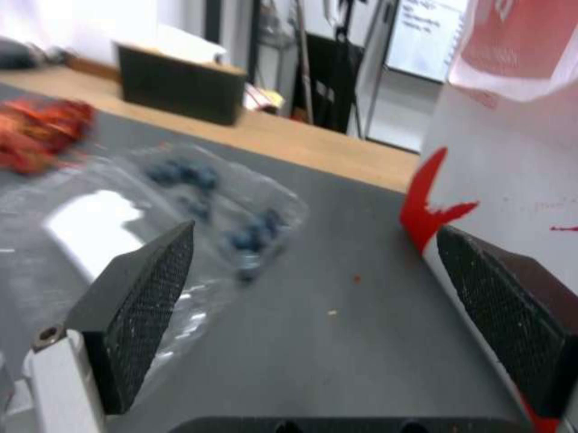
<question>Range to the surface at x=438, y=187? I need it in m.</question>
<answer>0.306m.</answer>
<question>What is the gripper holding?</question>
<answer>Nothing</answer>
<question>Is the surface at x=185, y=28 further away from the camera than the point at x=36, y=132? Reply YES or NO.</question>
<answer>YES.</answer>
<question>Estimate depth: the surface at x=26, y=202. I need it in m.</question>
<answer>0.275m.</answer>
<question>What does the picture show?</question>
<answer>A gripper's two dark textured fingers are open over a dark grey table with a clear plastic container holding some blueberry-like items, a red pile at the left, and a white and red object at the right.</answer>
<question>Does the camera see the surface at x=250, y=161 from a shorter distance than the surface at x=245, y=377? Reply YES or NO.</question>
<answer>NO.</answer>
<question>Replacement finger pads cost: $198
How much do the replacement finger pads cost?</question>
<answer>The replacement finger pads cost $198.</answer>
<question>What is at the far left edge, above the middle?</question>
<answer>It is a blurry pile of something red-orange.</answer>
